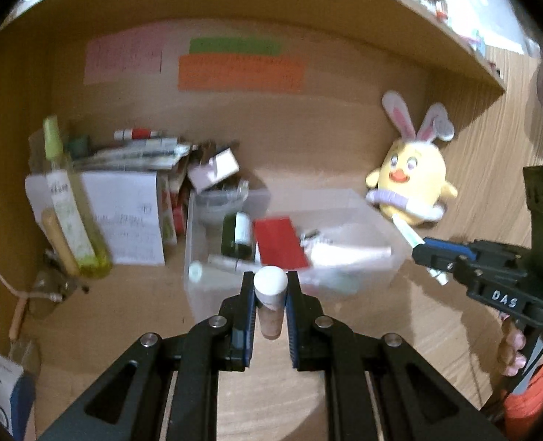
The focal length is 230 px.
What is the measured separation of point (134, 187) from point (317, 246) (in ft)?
0.782

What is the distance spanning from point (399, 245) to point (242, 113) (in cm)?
31.5

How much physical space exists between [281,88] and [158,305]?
37.4 centimetres

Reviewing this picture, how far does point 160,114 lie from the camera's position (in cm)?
31.0

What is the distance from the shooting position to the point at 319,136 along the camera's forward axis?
1.334 feet

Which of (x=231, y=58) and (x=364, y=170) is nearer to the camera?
(x=231, y=58)

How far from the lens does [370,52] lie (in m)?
0.318

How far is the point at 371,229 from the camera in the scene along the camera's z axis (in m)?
0.312

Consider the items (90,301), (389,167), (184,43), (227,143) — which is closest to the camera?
(90,301)

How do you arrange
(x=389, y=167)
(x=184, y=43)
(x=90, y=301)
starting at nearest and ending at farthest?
(x=90, y=301) → (x=184, y=43) → (x=389, y=167)

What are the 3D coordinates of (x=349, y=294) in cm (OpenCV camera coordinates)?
(9.7, 9.2, 25.8)

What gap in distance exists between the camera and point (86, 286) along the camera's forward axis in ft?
0.731

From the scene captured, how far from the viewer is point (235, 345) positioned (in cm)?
6.6

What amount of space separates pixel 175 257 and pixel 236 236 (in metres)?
0.102

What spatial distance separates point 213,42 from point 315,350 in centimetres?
39.6

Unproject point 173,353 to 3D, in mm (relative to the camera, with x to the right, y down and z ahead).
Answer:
(-33, 45, 62)

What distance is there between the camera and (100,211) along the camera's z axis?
0.224 meters

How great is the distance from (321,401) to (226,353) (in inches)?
6.66

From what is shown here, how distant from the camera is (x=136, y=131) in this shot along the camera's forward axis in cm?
30.2

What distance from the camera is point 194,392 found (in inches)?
1.67

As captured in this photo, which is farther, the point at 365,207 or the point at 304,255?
the point at 365,207

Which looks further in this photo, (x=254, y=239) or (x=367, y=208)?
(x=367, y=208)

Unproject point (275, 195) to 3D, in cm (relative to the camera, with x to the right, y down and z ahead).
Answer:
(0.6, -3.6, 32.7)
